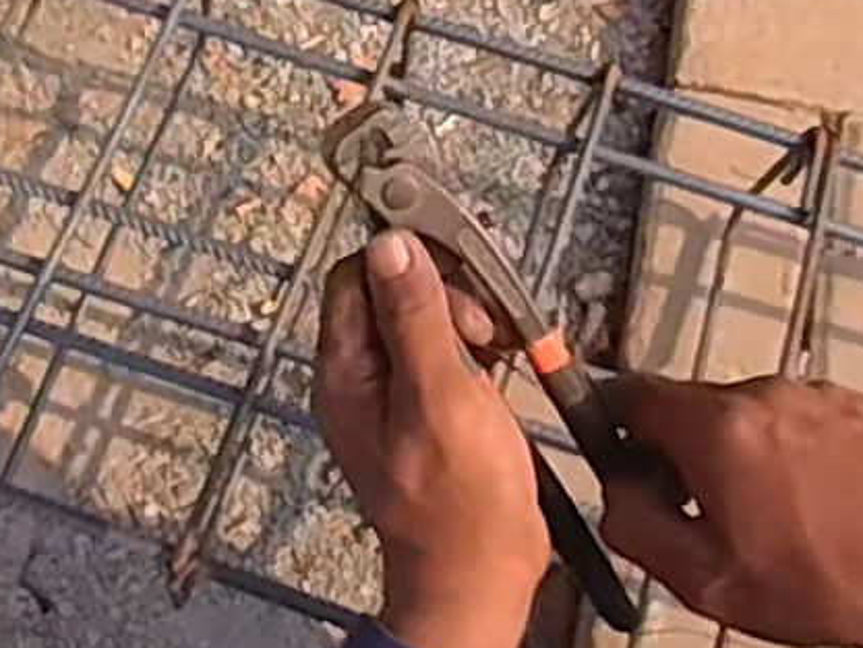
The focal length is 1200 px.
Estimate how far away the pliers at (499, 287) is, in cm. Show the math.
Opposite edges: (338, 116), (640, 626)
Physical size parallel to the image plane ≈ 20.4 cm
Size in pixels = √((640 - 338)² + (626 - 116)²) = 593 px
Depth = focal length · physical size / size in pixels = 1200 · 20.4 / 593 = 41.3 cm
